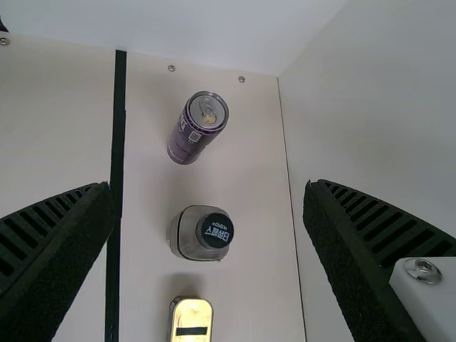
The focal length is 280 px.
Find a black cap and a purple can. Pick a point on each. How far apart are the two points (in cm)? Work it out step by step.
Black cap: at (216, 231), depth: about 30.0 cm
Purple can: at (203, 119), depth: about 34.7 cm
Difference in the image plane: about 12.9 cm
Depth difference = 34.7 - 30.0 = 4.7 cm
Straight-line distance = sqrt(difference in the image plane^2 + depth difference^2) = sqrt(12.9^2 + 4.7^2) = 13.7 cm
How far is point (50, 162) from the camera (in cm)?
40.7
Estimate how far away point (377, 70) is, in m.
0.372
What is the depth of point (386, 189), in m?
0.358
